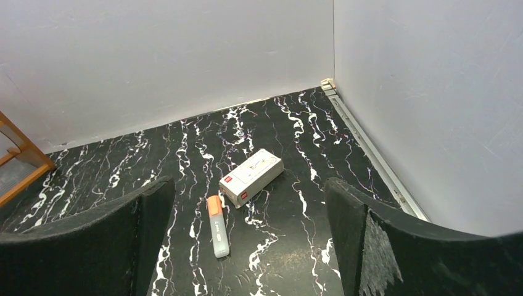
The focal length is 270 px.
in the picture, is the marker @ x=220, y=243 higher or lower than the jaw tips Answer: The marker @ x=220, y=243 is lower in the picture.
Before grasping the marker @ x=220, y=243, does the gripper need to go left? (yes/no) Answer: Yes.
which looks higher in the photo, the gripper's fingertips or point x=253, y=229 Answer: In the photo, the gripper's fingertips appear higher than point x=253, y=229.
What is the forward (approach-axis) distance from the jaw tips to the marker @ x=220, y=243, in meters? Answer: 0.076 m more.
